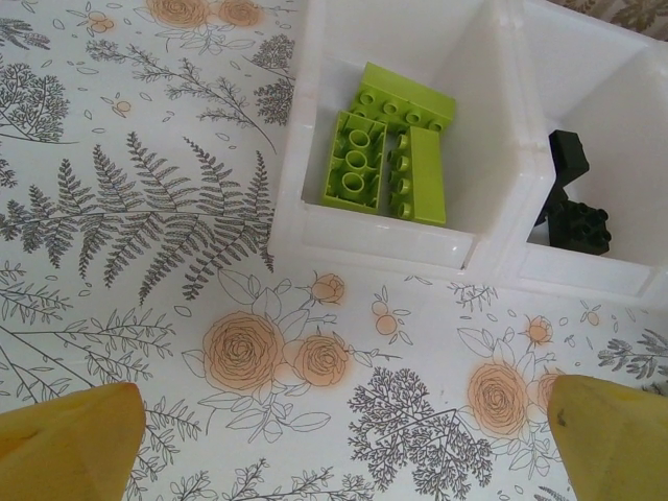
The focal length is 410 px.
Question: I need to center on the lime green brick located at (415, 177). Shift left or right? Reply in plain English.
Answer: Right!

Question: In the direction the gripper is pointing, how far off is the lime green brick located at (415, 177)? Reply in plain English.
Answer: 0.160 m from the fingertips.

Question: Hand frame: the lime green brick located at (415, 177)'s up/down offset from the tool axis? Reply in plain English.
Answer: Estimate: 0.008 m up.

